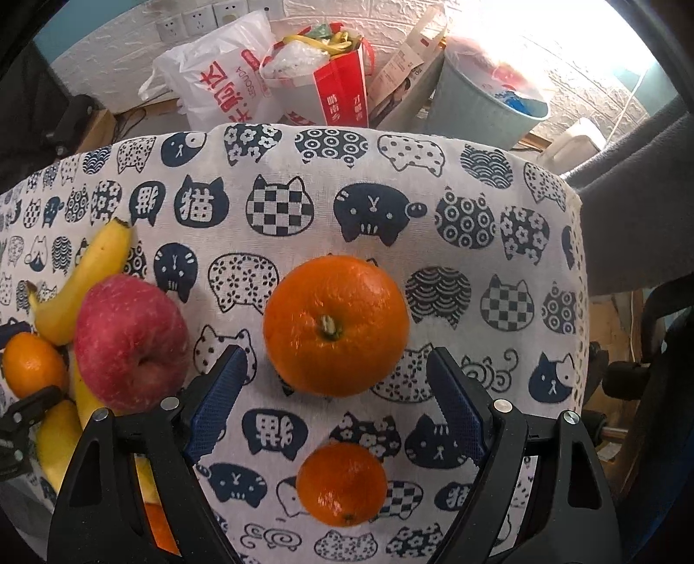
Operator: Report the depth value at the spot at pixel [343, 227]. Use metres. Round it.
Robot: 0.14m
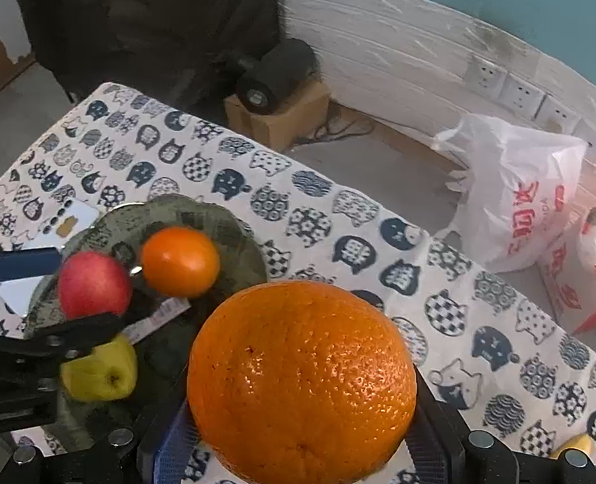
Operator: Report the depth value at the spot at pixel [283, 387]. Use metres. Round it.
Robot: 0.08m
